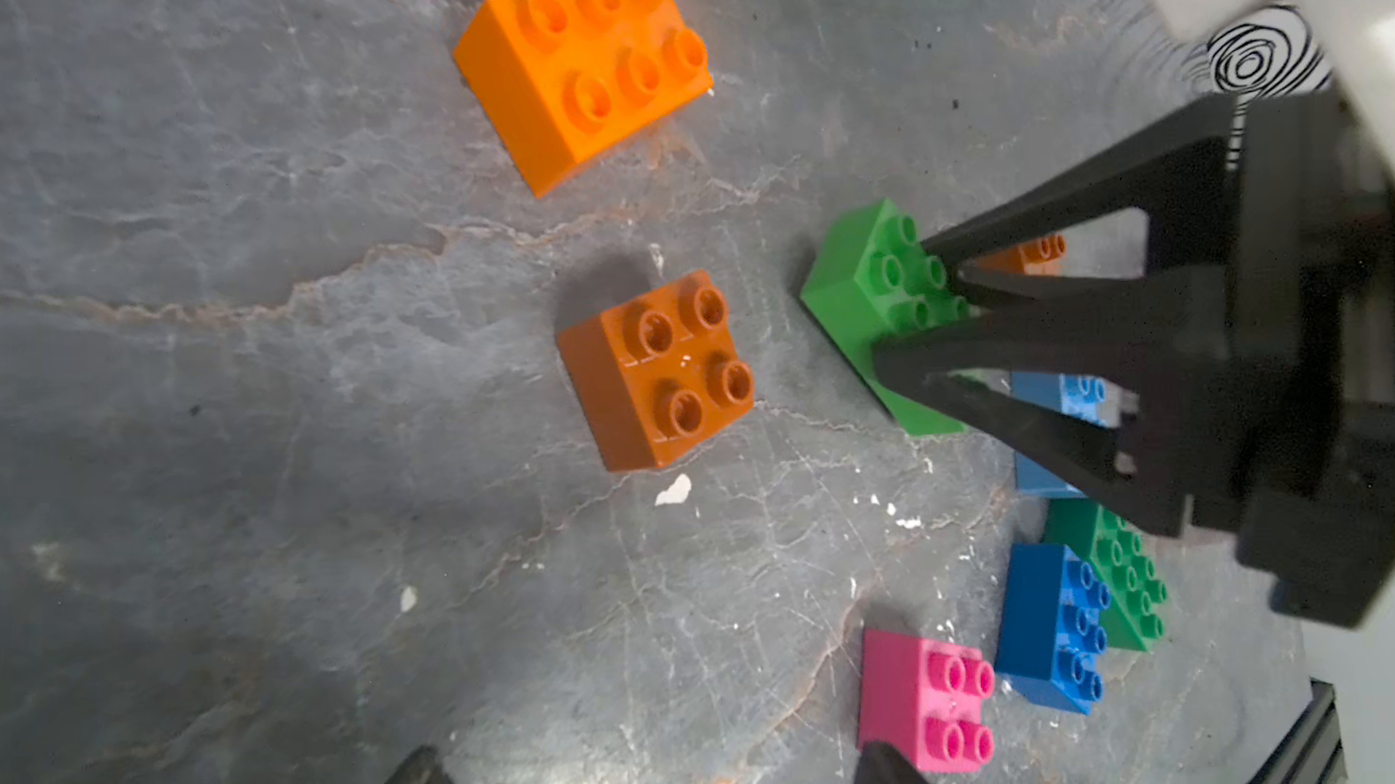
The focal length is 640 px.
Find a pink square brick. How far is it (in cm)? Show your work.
Position in the image: (927, 680)
Endpoints: (861, 699), (983, 705)
Size in the image = √((983 - 861)² + (705 - 699)²) = 122 px
True size ≈ 3.6 cm
Depth = focal length · true size / size in the image = 640 · 3.6 / 122 = 18.9 cm
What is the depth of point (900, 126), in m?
0.238
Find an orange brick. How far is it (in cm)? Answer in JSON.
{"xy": [582, 57], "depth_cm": 13.1}
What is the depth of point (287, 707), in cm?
10.2
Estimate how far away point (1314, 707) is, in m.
0.500
